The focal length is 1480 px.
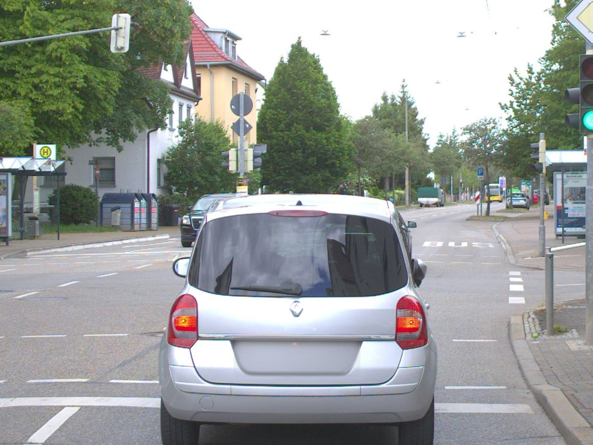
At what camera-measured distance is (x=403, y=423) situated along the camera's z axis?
8177 millimetres

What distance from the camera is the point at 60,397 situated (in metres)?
11.6

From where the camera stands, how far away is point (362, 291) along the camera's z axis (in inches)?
327

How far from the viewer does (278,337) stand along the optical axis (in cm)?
819

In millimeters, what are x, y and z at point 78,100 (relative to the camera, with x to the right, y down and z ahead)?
(-8250, -4570, 56158)

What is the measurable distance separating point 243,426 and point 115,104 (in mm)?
53118

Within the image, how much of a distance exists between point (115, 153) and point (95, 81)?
1709 cm

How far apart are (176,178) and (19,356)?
61220 mm

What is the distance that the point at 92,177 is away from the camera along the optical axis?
73348mm

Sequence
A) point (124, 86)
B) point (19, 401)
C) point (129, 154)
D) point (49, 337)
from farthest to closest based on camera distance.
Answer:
1. point (129, 154)
2. point (124, 86)
3. point (49, 337)
4. point (19, 401)

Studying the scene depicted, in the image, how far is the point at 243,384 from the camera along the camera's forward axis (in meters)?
8.17

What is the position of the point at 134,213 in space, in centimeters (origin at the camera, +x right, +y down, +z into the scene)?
(-692, -38, 6330)

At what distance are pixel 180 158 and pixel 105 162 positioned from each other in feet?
29.5

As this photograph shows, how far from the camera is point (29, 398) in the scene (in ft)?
38.1

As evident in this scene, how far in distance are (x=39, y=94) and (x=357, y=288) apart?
48.8m

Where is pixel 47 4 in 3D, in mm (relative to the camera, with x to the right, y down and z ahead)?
(-9429, -8200, 56235)

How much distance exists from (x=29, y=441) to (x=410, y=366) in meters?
2.67

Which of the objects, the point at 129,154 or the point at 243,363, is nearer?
the point at 243,363

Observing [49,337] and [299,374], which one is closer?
[299,374]

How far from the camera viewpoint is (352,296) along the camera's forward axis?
27.0ft

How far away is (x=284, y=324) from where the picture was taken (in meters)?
8.19

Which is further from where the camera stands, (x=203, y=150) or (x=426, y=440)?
(x=203, y=150)

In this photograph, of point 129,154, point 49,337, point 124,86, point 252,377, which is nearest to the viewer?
point 252,377
